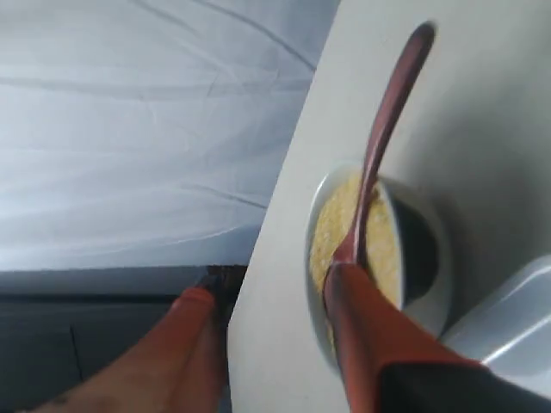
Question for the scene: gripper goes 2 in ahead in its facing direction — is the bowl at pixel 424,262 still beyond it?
Yes.
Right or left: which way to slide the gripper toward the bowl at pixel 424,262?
Right.
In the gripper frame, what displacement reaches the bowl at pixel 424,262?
Right by 2.8 in, down by 1.2 in and forward by 3.1 in.
